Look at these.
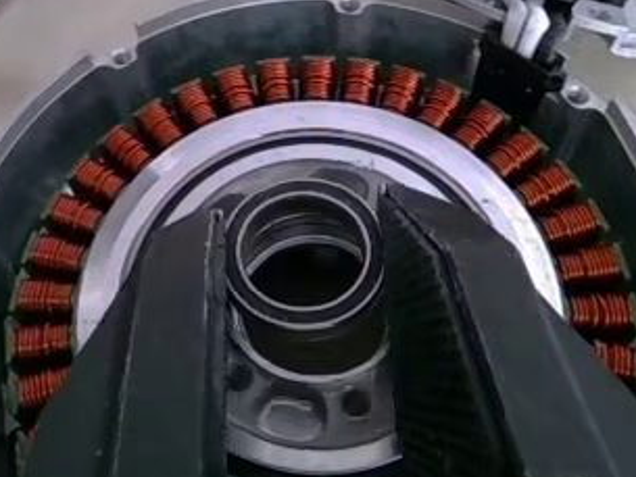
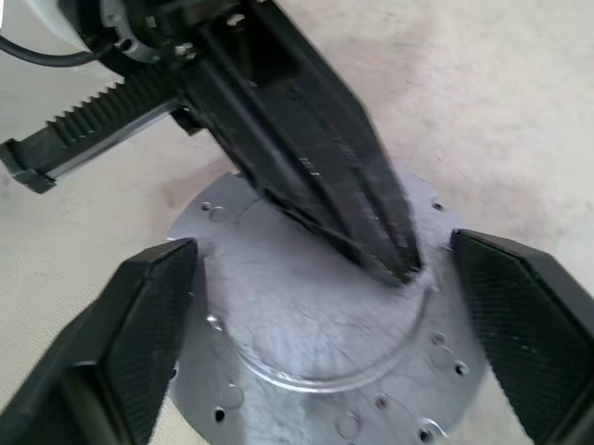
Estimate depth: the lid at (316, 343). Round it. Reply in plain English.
The estimated depth of the lid at (316, 343) from the camera is 9 centimetres.
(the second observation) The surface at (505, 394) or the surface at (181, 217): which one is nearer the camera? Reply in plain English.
Depth-wise, of the surface at (505, 394) and the surface at (181, 217), the nearer is the surface at (505, 394).
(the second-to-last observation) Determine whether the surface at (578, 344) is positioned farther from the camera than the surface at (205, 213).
no
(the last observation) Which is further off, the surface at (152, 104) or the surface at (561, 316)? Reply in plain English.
Out of the surface at (152, 104) and the surface at (561, 316), the one further from the camera is the surface at (152, 104).
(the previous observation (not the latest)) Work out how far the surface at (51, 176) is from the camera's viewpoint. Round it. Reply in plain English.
From the lens, the surface at (51, 176) is about 11 centimetres away.
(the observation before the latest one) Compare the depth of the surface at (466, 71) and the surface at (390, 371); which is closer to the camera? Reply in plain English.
For the surface at (466, 71) versus the surface at (390, 371), closer to the camera is the surface at (390, 371).
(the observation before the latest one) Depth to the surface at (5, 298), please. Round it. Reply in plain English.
The camera sees the surface at (5, 298) at a depth of 11 centimetres.
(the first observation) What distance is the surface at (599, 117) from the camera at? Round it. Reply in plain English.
Seen from the camera, the surface at (599, 117) lies at a depth of 12 centimetres.
